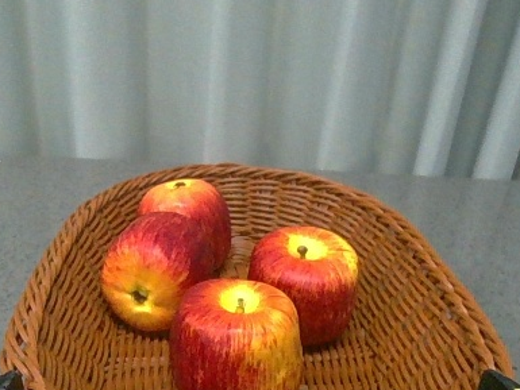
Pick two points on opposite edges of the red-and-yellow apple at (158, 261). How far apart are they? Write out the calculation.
Real size: about 7.4 cm
Opposite edges: (117, 313), (192, 220)
Apparent size = sqrt((192 - 117)^2 + (313 - 220)^2) = 119 px
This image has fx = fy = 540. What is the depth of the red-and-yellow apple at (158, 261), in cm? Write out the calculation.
Depth = focal length * real size / apparent size = 540 * 7.4 / 119 = 33.6 cm
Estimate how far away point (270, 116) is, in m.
0.674
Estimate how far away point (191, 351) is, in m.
0.253
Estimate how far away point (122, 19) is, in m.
0.610
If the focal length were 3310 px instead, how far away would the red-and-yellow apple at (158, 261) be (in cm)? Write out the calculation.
Depth = focal length * real size / apparent size = 3310 * 7.4 / 119 = 205.8 cm
